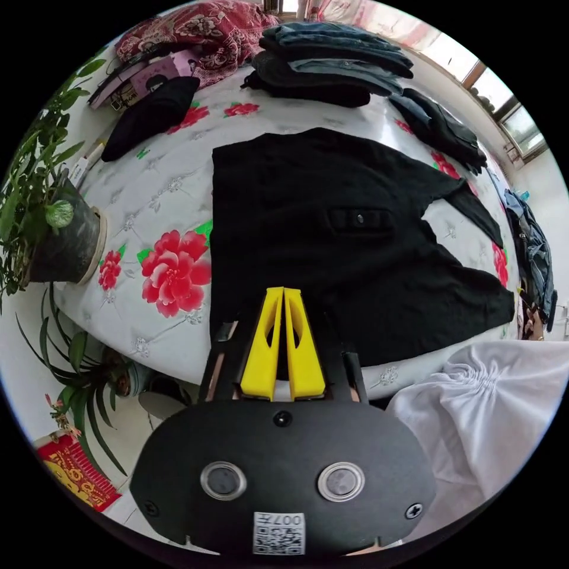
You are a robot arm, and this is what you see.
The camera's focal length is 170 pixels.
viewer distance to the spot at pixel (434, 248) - 26 centimetres
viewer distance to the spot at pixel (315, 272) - 25 centimetres
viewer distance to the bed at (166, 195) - 25 centimetres
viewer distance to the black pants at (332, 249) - 25 centimetres
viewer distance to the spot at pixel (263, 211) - 25 centimetres
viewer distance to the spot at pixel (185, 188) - 26 centimetres
